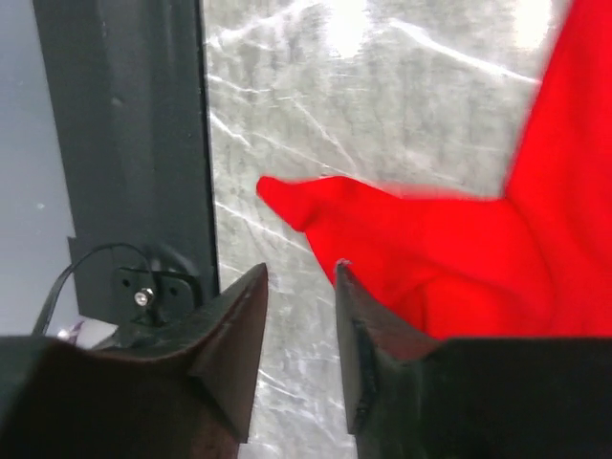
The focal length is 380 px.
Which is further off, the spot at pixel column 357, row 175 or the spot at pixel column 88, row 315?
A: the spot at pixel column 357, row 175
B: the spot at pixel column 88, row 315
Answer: B
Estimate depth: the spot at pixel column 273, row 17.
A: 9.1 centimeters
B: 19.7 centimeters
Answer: B
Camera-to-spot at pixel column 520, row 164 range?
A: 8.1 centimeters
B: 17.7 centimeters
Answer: B
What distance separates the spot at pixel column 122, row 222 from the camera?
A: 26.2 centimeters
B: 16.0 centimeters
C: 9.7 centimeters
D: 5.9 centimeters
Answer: A
